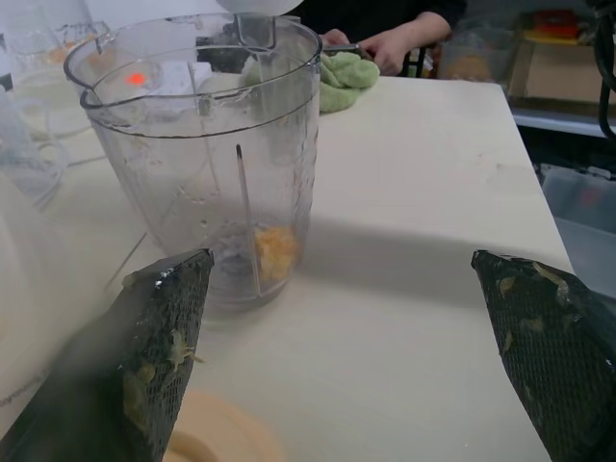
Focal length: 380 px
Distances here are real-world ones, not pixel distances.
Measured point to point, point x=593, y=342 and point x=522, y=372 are 19 millimetres apart.
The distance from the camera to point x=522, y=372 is 77 millimetres.
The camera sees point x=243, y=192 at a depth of 201 millimetres.
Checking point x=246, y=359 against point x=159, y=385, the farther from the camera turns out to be point x=246, y=359.
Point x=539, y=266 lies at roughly 81 millimetres from the camera.
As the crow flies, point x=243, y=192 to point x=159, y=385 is 144 millimetres.
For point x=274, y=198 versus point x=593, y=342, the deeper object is point x=274, y=198.
